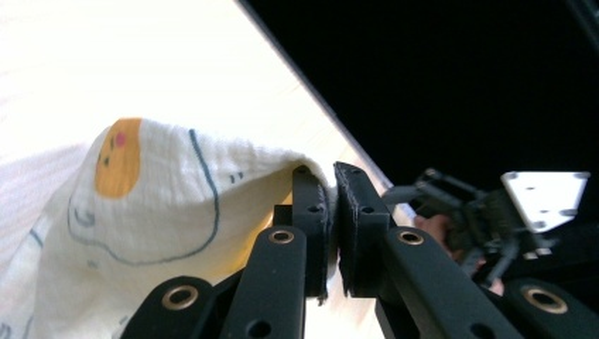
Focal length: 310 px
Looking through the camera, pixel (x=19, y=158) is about 186 mm away.
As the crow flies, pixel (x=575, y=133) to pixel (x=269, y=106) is 956 mm.
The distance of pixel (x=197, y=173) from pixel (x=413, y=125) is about 1071 mm.
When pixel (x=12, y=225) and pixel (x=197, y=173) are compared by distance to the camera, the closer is pixel (x=197, y=173).
